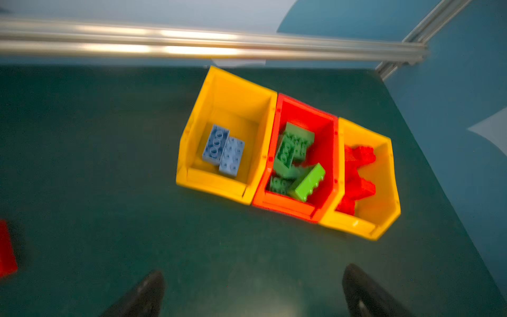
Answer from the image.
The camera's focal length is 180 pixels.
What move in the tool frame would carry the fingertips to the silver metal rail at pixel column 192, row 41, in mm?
left by 93 mm, up by 141 mm, forward by 306 mm
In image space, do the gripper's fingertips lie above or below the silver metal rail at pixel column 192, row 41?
below
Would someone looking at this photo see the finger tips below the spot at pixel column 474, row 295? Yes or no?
no
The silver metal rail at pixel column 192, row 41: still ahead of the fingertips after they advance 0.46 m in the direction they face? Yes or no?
no
